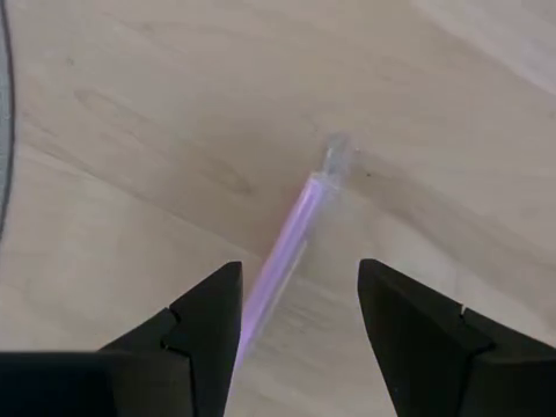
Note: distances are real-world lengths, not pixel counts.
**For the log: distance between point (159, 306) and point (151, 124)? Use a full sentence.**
The distance separating point (159, 306) and point (151, 124) is roughly 6.1 cm.

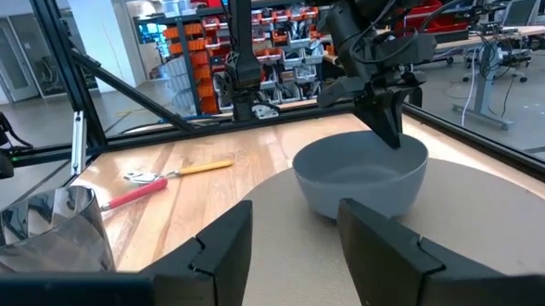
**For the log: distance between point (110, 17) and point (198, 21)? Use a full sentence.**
The distance separating point (110, 17) and point (198, 21) is roughly 291.3 cm.

